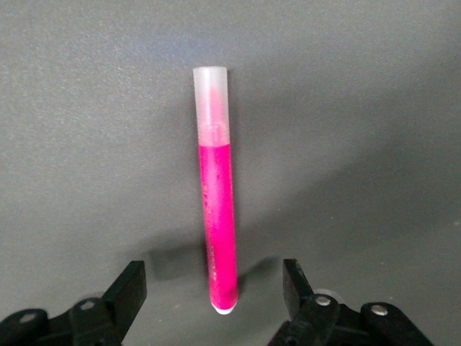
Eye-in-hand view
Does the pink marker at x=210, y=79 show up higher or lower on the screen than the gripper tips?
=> higher
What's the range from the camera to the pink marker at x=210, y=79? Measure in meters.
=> 0.13m
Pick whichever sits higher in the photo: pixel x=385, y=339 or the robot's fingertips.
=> the robot's fingertips
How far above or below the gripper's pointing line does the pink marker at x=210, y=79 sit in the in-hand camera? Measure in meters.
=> 0.11m up
